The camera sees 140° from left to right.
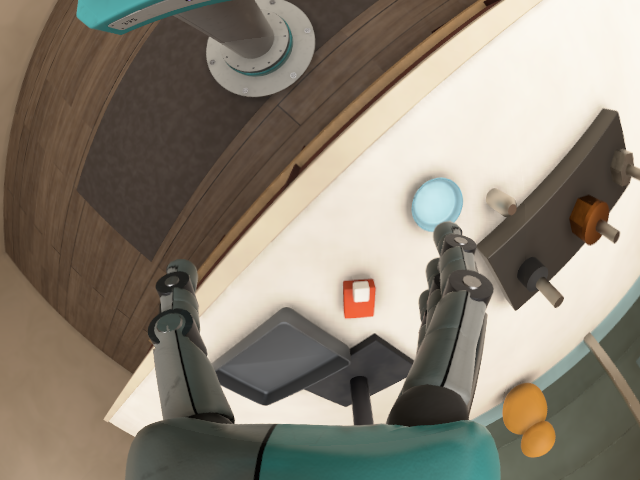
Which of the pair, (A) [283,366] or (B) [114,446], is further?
(B) [114,446]

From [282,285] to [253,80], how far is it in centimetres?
100.5

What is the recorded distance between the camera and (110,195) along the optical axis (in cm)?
119.8

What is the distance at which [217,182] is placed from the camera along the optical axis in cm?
120.0

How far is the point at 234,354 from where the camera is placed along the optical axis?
0.32m

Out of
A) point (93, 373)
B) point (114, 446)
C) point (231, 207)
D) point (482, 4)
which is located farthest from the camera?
point (93, 373)

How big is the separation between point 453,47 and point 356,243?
0.721 ft

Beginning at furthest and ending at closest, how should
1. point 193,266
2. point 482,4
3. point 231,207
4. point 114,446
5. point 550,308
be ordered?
point 114,446
point 231,207
point 482,4
point 550,308
point 193,266

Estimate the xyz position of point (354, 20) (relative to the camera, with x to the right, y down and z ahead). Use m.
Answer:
(0.150, -0.955, 0.852)

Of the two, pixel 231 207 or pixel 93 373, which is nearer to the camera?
pixel 231 207

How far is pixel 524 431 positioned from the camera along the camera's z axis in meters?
0.35

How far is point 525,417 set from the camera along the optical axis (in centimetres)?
36.8

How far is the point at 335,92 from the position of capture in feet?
3.33

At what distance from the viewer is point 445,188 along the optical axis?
233 millimetres

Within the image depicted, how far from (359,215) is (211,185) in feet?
3.74

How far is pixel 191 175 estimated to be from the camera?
117.1 centimetres

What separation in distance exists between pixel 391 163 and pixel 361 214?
2.28 inches

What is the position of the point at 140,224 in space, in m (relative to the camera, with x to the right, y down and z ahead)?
(-1.056, -0.091, 1.289)

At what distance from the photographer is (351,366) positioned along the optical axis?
34.5 centimetres

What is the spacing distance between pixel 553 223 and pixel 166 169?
4.761ft

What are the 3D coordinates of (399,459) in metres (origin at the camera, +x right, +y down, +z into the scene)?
(0.011, 0.029, 0.025)

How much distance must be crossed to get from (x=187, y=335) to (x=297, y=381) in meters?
0.35

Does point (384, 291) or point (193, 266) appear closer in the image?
point (193, 266)
